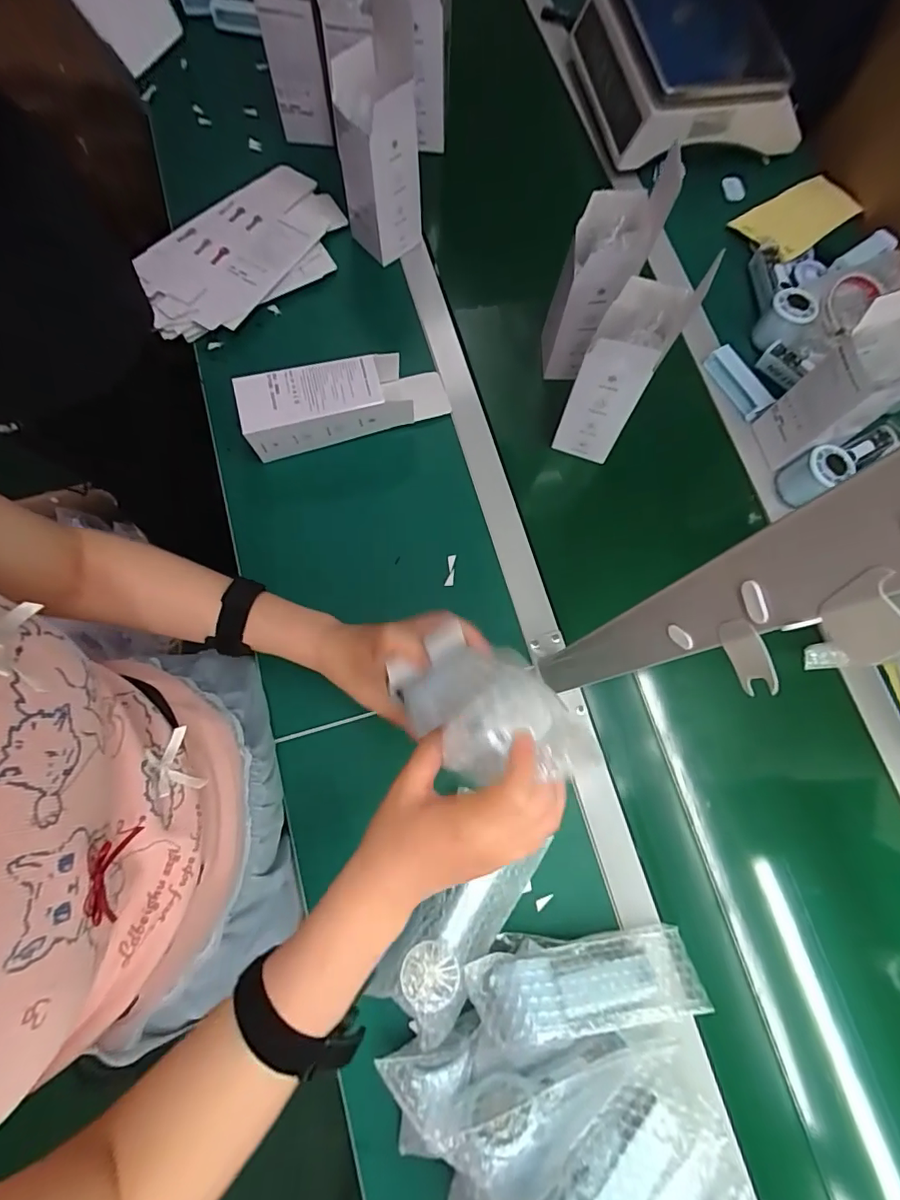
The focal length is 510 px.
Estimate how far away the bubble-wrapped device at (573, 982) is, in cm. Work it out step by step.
Edges: (475, 1010), (695, 971)
Real size ~ 19.8 cm
Size in pixels = sqrt((695 - 475)**2 + (1010 - 971)**2) = 223 px
Depth = focal length * real size / size in pixels = 510 * 19.8 / 223 = 45.3 cm
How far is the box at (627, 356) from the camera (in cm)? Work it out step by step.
Edges: (723, 249), (591, 461)
Real size ~ 27.2 cm
Size in pixels = sqrt((723 - 591)**2 + (461 - 249)**2) = 250 px
Depth = focal length * real size / size in pixels = 510 * 27.2 / 250 = 55.5 cm
